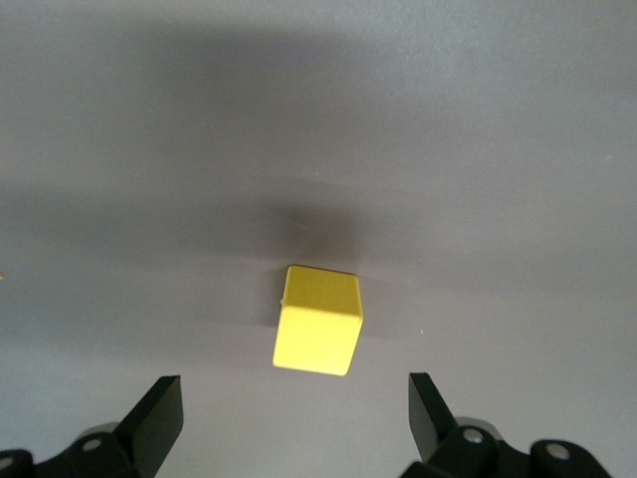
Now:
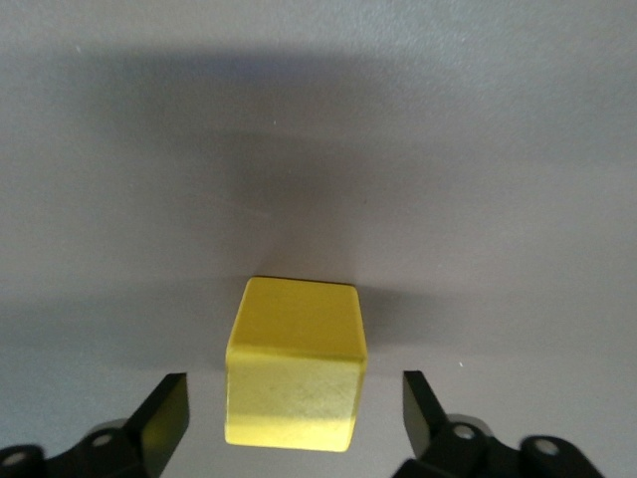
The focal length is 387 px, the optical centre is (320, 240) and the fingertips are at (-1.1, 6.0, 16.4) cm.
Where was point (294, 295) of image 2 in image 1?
[318, 278]
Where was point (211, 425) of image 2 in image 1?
[260, 358]
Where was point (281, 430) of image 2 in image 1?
[307, 358]
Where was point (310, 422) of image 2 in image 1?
[325, 355]
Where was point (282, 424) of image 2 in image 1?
[308, 354]
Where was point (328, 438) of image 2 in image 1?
[336, 365]
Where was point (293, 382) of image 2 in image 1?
[318, 330]
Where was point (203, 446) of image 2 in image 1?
[254, 371]
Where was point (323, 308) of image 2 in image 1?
[337, 288]
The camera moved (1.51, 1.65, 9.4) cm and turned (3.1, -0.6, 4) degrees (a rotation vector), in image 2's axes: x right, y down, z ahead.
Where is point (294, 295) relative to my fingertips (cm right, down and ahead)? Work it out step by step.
In image 1: (318, 278)
Lens distortion: small
Corrected for the turn = (318, 278) rotated by (-3.1, 0.6, -4) degrees = (325, 299)
Shift in x = 325 - 294 = 31 px
Pixels from centre = 325 - 320 = 5 px
Depth = (focal length * move right - pixels from centre * move ahead) / shift = (387 * 1.51 - 5 * 9.4) / 31 = (584.37 - 47) / 31 = 537.37 / 31 = 17.3 cm
Right of the camera = (x - centre x) * depth / focal length = (294 - 320) * 17.3 / 387 = -1.2 cm
Down from the camera = (y - centre y) * depth / focal length = (295 - 240) * 17.3 / 387 = 2.5 cm
Offset = (right, down, depth) - fingertips = (-1.2, 2.5, 17.3) - (-1.1, 6.0, 16.4) = (-0.1, -3.5, 0.9) cm
If I closed now, would that point be between the fingertips? no
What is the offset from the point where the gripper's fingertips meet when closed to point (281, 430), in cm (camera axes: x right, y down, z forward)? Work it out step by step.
In image 1: (307, 358)
Lens distortion: small
Corrected for the turn = (307, 358) rotated by (-3.1, 0.6, -4) degrees = (320, 382)
Shift in y = 382 - 430 = -48 px
Pixels from centre = 382 - 240 = 142 px
Depth = (focal length * move down - pixels from centre * move ahead) / shift = (387 * 1.65 - 142 * 9.4) / (-48) = (638.55 - 1334.8) / (-48) = -696.25 / (-48) = 14.5 cm
Right of the camera = (x - centre x) * depth / focal length = (281 - 320) * 14.5 / 387 = -1.5 cm
Down from the camera = (y - centre y) * depth / focal length = (430 - 240) * 14.5 / 387 = 7.1 cm
Offset = (right, down, depth) - fingertips = (-1.5, 7.1, 14.5) - (-1.1, 6.0, 16.4) = (-0.4, 1.1, -1.9) cm
If I closed now, would that point be between the fingertips? yes
